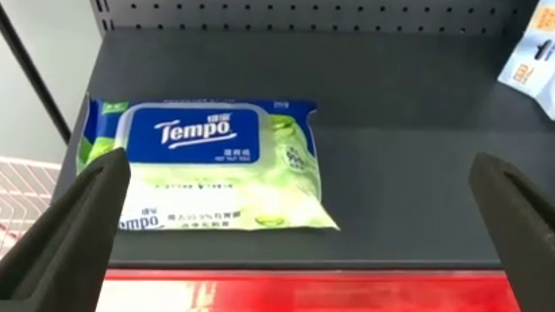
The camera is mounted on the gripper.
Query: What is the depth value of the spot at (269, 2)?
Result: 48.1 centimetres.
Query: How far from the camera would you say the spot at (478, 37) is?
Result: 51.3 centimetres.
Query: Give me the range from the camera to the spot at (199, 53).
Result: 47.4 centimetres.
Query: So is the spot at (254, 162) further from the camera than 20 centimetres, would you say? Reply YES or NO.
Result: YES.
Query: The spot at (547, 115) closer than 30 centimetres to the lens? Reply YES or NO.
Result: NO.
